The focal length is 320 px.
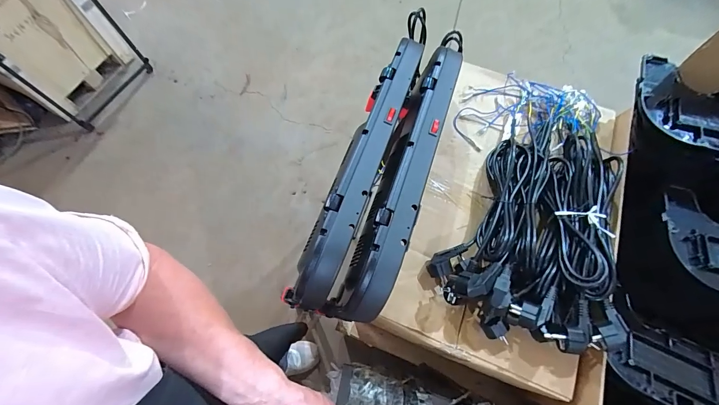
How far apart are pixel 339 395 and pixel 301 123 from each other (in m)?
1.42

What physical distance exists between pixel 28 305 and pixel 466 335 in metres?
0.49

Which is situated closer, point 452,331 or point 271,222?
point 452,331

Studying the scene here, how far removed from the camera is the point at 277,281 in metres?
1.44

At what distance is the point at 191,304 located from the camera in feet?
1.29

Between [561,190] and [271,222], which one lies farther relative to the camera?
[271,222]

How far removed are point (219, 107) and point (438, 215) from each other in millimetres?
1581

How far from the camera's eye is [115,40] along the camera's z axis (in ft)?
5.78

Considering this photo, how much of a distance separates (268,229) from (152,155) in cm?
74.7

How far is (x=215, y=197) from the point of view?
1628 millimetres

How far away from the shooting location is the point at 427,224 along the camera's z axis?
1.795ft

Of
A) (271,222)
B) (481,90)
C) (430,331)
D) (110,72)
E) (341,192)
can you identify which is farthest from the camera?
(110,72)

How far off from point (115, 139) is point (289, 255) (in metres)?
1.11

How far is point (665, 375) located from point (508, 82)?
551mm

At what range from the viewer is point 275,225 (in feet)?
5.13

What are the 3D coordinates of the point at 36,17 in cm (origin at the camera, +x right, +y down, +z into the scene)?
(-145.7, -83.7, 145.7)

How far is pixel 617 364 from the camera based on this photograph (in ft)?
1.59

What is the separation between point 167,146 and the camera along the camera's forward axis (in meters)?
1.70

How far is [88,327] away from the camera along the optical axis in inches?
9.66

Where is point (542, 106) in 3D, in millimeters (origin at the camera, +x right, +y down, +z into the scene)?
(356, -187, 629)

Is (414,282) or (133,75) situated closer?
(414,282)

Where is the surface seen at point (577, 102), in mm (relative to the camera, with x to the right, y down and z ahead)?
(415, -190, 613)

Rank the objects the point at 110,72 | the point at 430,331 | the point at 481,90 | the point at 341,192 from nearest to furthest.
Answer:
the point at 341,192
the point at 430,331
the point at 481,90
the point at 110,72
